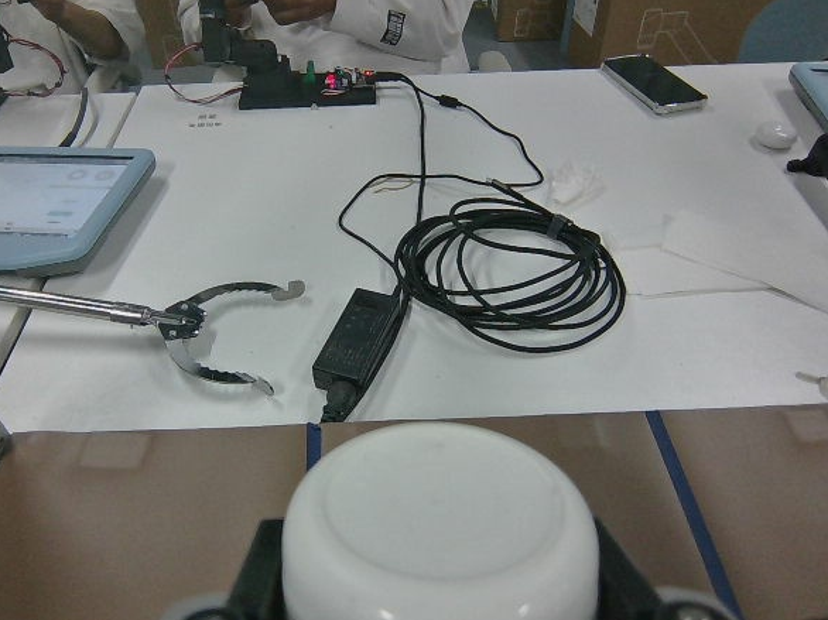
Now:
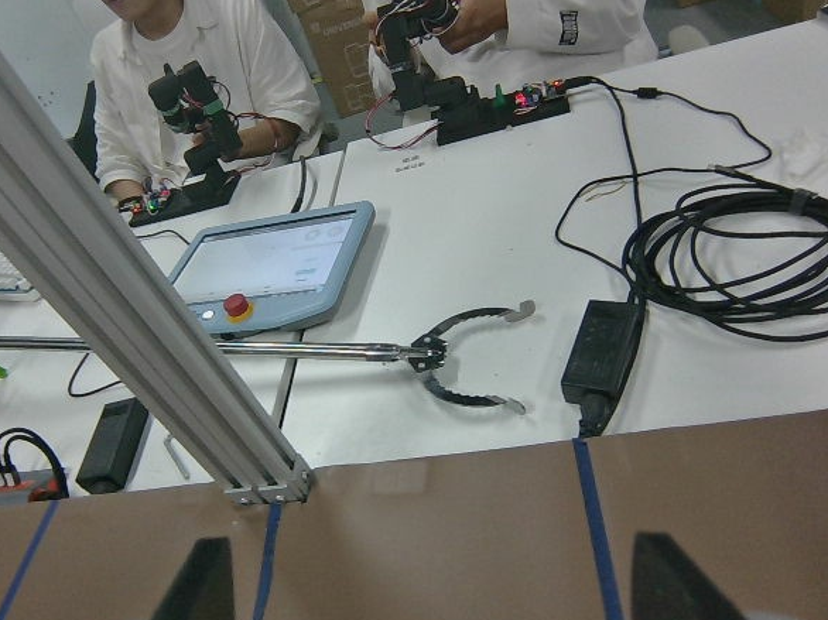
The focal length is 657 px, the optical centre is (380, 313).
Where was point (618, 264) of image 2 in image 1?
[391, 258]
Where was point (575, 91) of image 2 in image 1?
[384, 85]
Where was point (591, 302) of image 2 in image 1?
[357, 291]
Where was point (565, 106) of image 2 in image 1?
[372, 98]
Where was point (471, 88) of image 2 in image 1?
[282, 57]
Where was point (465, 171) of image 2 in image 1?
[261, 140]
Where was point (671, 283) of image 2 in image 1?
[435, 283]
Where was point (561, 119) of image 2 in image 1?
[366, 109]
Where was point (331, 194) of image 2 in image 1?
[111, 135]
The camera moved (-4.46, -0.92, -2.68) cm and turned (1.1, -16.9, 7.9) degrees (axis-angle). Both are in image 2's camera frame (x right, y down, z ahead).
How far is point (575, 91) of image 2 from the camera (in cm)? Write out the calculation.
Same point in image 1: (384, 85)
Lens distortion: small
Without the rotation = (384, 85) rotated by (-1.1, 16.9, -7.9) degrees = (550, 78)
Shift in x = 550 − 575 = -25 px
Pixels from centre = 550 − 380 = 170 px
Depth = (focal length × move right − pixels from centre × move ahead) / shift = (657 × (-4.46) − 170 × (-2.68)) / (-25) = (-2930.22 − (-455.6)) / (-25) = -2474.62 / (-25) = 99.0 cm
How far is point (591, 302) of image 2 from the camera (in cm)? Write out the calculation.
Same point in image 1: (357, 291)
Lens distortion: small
Without the rotation = (357, 291) rotated by (-1.1, 16.9, -7.9) degrees = (552, 293)
Shift in x = 552 − 591 = -39 px
Pixels from centre = 552 − 380 = 172 px
Depth = (focal length × move right − pixels from centre × move ahead) / shift = (657 × (-4.46) − 172 × (-2.68)) / (-39) = (-2930.22 − (-460.96)) / (-39) = -2469.26 / (-39) = 63.3 cm
